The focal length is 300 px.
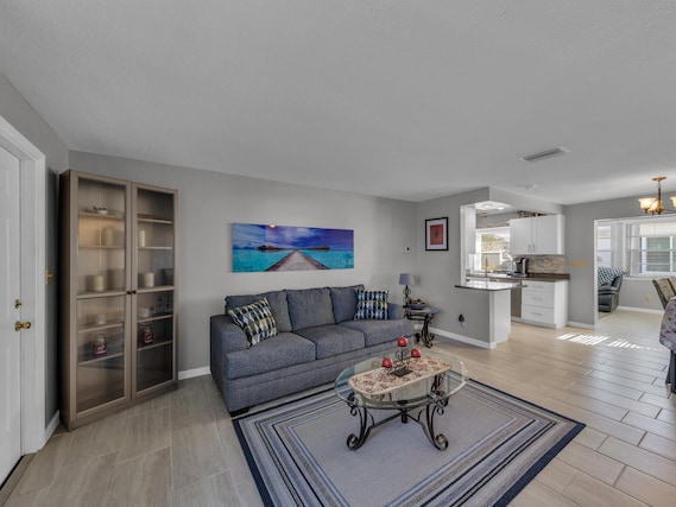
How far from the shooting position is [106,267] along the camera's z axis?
269cm

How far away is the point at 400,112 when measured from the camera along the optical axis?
212 cm

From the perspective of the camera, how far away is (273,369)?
2.72 m

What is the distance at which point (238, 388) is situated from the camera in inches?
100

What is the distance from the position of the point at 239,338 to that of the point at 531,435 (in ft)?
8.07

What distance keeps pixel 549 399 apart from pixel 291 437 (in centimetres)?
241

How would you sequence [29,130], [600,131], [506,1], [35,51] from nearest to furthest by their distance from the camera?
[506,1], [35,51], [29,130], [600,131]

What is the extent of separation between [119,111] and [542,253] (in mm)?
6801

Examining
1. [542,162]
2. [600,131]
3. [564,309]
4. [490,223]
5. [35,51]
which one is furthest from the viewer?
[490,223]

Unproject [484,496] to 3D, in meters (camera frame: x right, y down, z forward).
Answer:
(0.82, 1.37, 1.69)

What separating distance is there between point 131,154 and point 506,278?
258 inches

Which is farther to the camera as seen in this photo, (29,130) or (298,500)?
(29,130)

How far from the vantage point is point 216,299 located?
352 cm

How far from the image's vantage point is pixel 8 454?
1814mm

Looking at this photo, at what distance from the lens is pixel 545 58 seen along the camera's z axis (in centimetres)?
153

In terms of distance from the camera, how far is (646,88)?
1.79 m

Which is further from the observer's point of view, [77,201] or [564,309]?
[564,309]

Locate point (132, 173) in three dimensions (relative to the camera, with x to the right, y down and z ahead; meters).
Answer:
(-2.15, -0.83, 3.08)

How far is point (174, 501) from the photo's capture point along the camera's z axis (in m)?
1.63

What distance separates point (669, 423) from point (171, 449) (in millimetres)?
3846

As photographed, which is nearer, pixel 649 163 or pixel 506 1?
pixel 506 1

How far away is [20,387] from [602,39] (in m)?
3.89

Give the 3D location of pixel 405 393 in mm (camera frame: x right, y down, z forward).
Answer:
(489, 1015, 2158)
